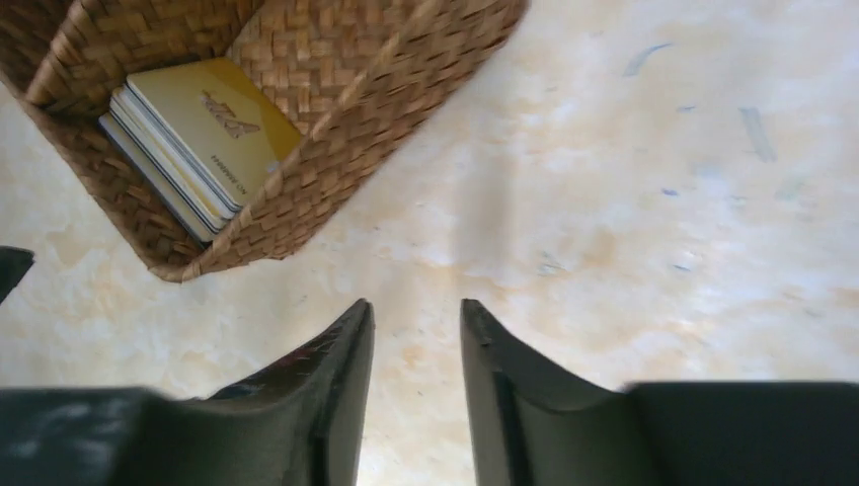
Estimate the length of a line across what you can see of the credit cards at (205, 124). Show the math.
Actual size ~ 7.5 cm
Opposite edges: (148, 179), (251, 82)
Apparent size = sqrt((251 - 148)**2 + (179 - 82)**2) = 141 px
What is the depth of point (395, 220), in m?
0.230
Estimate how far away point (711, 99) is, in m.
0.180
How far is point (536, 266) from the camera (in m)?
0.213
